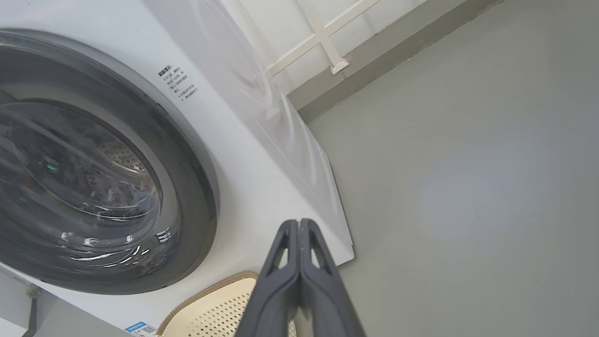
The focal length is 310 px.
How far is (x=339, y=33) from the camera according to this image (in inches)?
45.93

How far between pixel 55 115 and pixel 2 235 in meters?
0.27

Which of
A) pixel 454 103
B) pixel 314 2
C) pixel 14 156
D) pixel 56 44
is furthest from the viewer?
pixel 314 2

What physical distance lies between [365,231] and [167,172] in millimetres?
420

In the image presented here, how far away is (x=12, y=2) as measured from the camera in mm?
311

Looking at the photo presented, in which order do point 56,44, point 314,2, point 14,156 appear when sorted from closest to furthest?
point 56,44 → point 14,156 → point 314,2

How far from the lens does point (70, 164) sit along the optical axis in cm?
46.5

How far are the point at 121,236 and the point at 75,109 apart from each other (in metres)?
0.25

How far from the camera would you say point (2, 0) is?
308 millimetres

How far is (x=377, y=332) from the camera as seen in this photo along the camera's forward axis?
0.48 metres

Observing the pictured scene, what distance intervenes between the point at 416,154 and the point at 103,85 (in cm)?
64.2

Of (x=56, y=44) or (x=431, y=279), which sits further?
(x=431, y=279)

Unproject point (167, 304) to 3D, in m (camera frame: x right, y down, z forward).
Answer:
(-0.282, 0.291, 0.631)

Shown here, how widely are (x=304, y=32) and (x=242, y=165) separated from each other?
2.716ft

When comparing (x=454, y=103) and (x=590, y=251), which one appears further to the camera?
(x=454, y=103)

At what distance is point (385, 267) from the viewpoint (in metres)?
0.56

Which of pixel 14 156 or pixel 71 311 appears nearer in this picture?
pixel 14 156

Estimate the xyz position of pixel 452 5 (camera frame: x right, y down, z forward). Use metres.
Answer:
(0.509, -0.539, 1.032)

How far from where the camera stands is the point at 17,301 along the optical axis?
1.36 meters

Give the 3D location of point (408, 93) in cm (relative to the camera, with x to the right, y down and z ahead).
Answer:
(33.6, -23.1, 95.7)

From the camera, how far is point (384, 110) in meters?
0.97

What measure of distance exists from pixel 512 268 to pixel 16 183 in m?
0.78

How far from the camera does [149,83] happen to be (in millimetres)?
379
